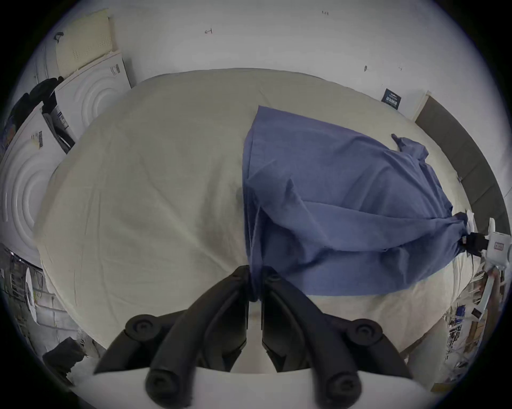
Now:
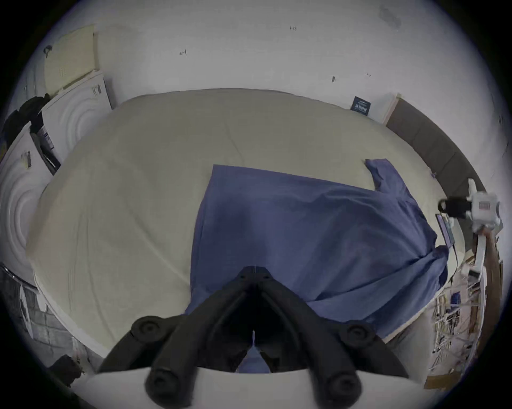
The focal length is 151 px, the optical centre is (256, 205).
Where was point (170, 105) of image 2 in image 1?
[197, 80]
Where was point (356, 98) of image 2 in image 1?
[387, 91]
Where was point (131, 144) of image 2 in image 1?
[155, 114]
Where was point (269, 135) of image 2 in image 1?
[310, 113]
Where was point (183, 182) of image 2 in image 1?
[218, 150]
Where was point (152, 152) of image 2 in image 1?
[179, 120]
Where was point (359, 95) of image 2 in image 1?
[390, 88]
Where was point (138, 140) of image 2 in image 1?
[163, 110]
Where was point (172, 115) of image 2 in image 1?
[200, 88]
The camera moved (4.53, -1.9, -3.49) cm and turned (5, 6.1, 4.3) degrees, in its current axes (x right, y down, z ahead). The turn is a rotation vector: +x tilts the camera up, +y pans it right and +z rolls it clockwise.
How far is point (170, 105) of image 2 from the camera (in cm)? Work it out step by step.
Match in image 1: (197, 80)
Lens distortion: too large to triangulate
Estimated depth ~ 49.2 cm
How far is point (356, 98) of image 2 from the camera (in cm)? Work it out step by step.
Match in image 1: (387, 91)
Lens distortion: too large to triangulate
Estimated depth ~ 77.8 cm
